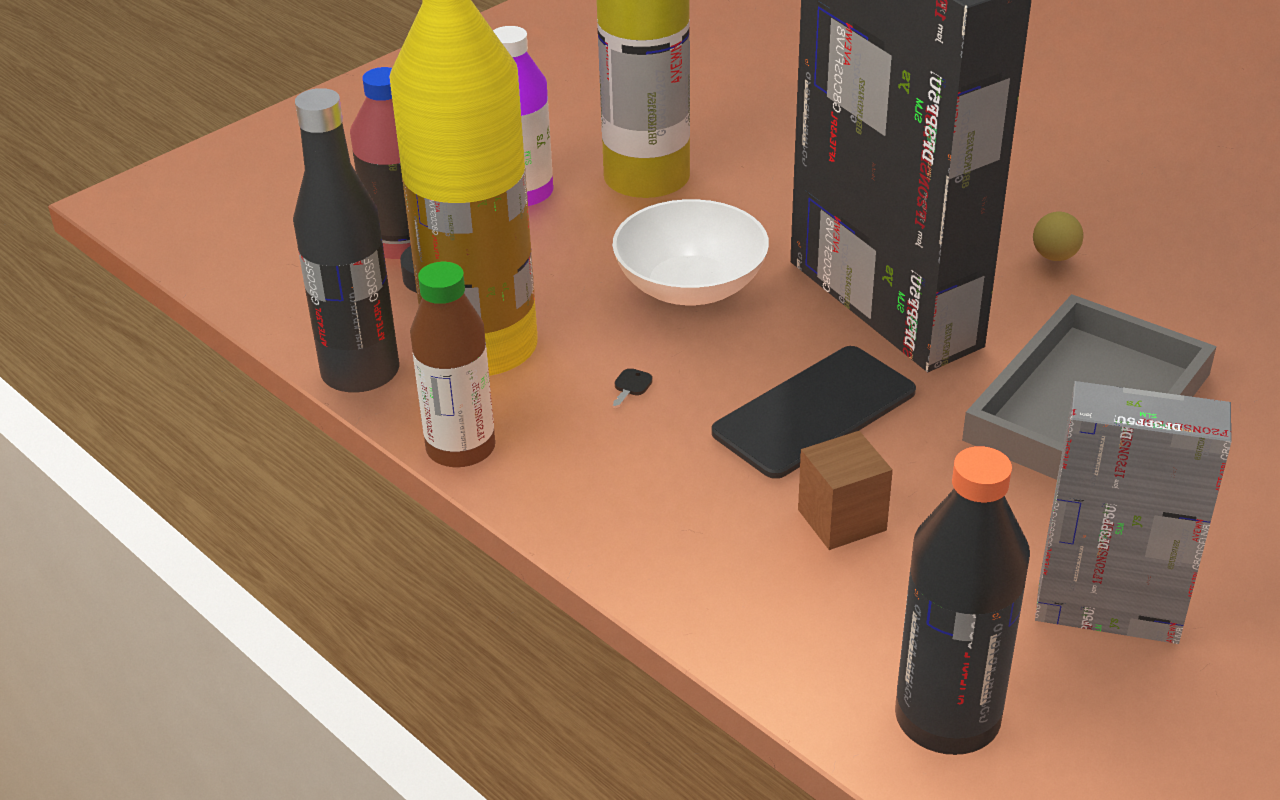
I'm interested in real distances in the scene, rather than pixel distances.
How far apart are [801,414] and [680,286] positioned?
14.8 cm

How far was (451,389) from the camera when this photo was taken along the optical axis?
1.172m

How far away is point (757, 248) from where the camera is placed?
1373 millimetres

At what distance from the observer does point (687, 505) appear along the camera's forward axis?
118.2cm

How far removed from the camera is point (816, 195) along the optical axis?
133.2 centimetres

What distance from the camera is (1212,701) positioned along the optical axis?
1.038m

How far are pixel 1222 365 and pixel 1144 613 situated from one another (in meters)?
0.300

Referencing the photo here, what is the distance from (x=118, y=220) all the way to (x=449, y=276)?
0.467 meters

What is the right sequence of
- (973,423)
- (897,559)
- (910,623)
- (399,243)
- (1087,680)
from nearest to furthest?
(910,623)
(1087,680)
(897,559)
(973,423)
(399,243)

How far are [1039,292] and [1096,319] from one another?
0.230 ft

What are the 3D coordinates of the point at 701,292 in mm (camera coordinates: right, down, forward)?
(47, -82, 1317)

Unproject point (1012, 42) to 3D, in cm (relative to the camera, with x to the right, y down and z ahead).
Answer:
(24.7, -23.7, 114.0)

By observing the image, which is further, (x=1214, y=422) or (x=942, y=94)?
(x=942, y=94)

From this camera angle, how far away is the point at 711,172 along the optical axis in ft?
4.960

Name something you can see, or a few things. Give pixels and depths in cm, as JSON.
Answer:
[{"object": "phone", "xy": [812, 410], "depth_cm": 124.5}, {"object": "bottle", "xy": [451, 370], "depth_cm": 116.2}]

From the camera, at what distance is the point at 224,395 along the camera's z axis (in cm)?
256.9

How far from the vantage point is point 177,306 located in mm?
1388

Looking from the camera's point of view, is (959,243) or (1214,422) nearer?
(1214,422)
